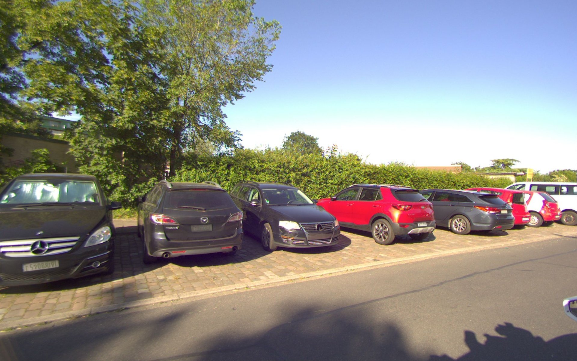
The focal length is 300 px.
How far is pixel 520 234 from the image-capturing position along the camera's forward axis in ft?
32.3

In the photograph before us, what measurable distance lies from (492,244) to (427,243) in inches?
77.9

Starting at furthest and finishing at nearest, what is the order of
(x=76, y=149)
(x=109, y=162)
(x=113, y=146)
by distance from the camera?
(x=109, y=162)
(x=113, y=146)
(x=76, y=149)

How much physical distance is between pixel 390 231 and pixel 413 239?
108 centimetres

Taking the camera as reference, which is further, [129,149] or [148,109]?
[148,109]

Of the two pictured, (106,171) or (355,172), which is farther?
(355,172)

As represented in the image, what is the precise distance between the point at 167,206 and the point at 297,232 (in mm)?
2649

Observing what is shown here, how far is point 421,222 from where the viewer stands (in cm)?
774

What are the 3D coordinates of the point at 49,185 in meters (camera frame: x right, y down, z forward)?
(-4.18, 0.05, 5.12)

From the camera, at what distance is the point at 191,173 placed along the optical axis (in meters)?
11.0

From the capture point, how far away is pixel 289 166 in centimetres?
1325

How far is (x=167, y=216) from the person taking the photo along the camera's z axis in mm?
4909

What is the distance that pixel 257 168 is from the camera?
12538 mm

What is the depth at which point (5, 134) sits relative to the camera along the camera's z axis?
9.46m

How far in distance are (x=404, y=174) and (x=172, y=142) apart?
12870 mm

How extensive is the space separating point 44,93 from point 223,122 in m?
5.64

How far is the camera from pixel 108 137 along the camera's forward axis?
362 inches

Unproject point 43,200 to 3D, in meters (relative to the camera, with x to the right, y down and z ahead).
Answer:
(-3.92, 0.27, 4.69)

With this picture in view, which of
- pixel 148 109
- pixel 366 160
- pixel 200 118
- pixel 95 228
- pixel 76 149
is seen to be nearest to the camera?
pixel 95 228

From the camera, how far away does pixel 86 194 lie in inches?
207

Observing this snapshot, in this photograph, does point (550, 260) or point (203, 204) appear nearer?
point (203, 204)

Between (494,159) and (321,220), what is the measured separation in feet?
156

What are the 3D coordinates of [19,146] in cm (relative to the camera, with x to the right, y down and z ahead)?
(-896, -113, 978)
